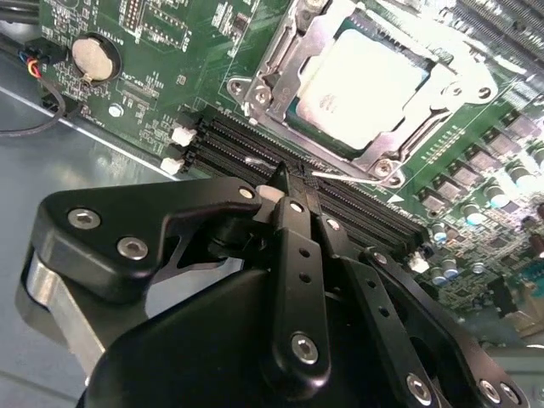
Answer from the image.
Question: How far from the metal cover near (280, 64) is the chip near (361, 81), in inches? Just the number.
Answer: 1.4

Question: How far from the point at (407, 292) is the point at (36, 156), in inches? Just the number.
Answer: 6.8

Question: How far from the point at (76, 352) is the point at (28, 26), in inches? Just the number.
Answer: 7.3

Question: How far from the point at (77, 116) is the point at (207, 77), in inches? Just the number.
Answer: 3.3

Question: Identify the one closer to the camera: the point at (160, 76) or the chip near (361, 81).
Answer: chip near (361, 81)

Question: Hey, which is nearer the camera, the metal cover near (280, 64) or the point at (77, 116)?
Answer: metal cover near (280, 64)

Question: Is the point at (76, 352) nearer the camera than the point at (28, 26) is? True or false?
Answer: true

